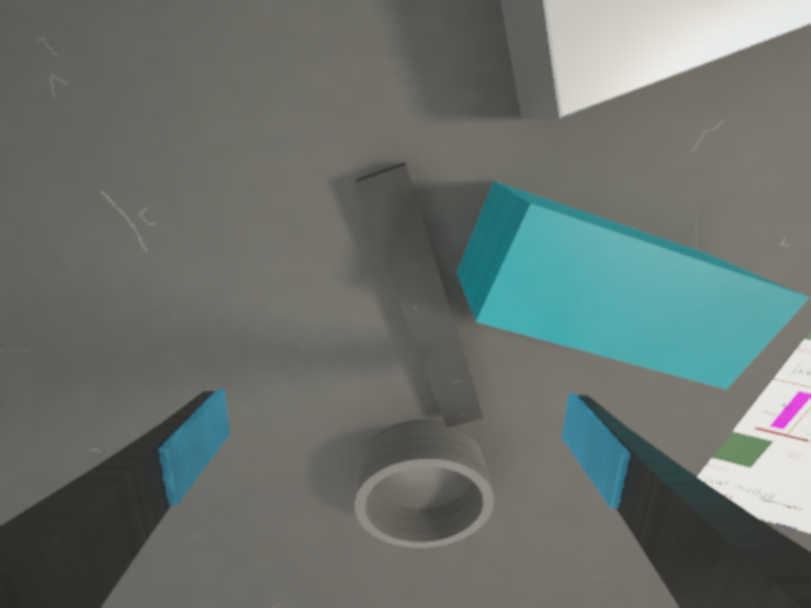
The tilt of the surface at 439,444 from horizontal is 90°.
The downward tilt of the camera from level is 63°.
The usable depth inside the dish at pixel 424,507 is 1.7 cm.
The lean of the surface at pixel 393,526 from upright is 1°.
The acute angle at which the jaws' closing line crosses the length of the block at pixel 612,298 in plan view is 16°.
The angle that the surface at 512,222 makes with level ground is 89°.
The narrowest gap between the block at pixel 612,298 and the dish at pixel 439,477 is 7.5 cm.
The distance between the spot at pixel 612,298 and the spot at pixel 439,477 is 13.0 cm.
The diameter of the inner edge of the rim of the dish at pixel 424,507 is 5.6 cm.
